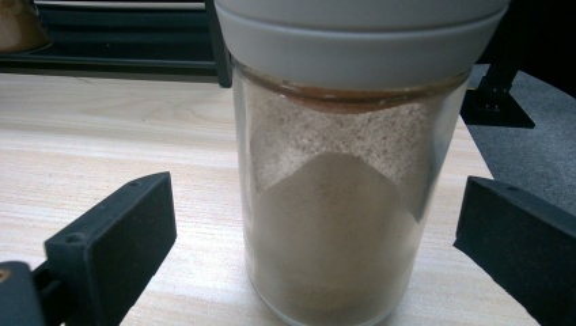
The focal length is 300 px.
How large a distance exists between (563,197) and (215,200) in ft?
3.55

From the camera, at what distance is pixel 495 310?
145mm

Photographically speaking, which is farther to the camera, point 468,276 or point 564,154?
point 564,154

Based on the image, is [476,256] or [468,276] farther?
[468,276]

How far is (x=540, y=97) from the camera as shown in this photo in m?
1.30

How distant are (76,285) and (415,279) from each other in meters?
0.15

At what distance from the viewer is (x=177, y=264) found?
166 mm

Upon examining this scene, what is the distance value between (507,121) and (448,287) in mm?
1242

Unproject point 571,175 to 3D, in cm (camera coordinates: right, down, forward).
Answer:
(89.0, 4.0, 92.1)

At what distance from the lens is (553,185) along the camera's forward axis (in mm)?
896

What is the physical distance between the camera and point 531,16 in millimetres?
977

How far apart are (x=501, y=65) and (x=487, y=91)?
111 mm

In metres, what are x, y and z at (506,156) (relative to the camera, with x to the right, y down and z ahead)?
(0.748, -0.021, 1.002)

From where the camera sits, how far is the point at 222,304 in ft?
0.48

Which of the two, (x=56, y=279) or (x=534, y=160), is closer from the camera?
(x=56, y=279)

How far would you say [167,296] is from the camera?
15.1cm

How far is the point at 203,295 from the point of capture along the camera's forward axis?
0.497 feet
